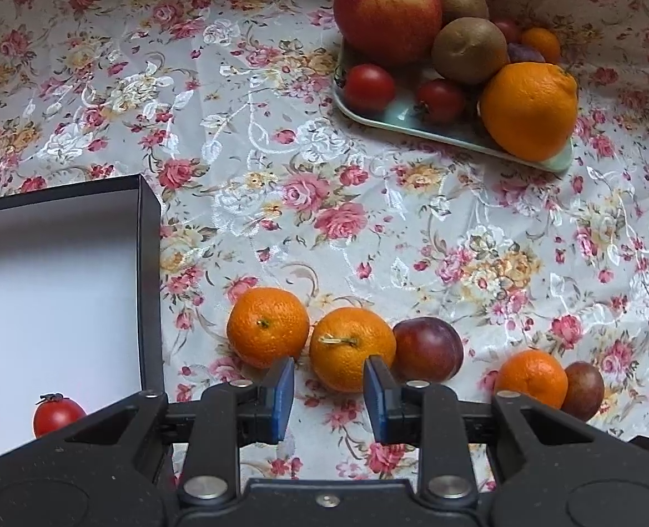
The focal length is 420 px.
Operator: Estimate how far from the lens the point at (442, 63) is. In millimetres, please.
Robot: Its depth is about 233 millimetres.
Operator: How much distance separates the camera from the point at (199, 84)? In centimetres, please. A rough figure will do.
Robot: The depth is 26 centimetres.
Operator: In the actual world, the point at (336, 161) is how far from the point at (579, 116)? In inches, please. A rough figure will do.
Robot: approx 9 inches
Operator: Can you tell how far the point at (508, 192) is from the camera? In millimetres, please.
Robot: 255 millimetres or so.
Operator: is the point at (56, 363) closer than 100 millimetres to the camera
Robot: No.
